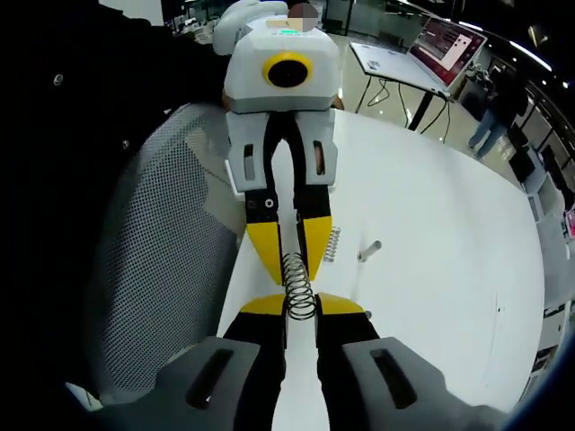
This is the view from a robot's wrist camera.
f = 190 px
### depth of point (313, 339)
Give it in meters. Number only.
0.213

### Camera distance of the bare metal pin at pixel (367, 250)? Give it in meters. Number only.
0.240

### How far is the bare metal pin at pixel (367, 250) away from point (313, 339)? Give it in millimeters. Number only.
142

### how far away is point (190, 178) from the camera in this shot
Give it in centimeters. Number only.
22.2

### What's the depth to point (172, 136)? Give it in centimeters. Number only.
18.2

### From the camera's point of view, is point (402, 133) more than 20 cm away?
yes

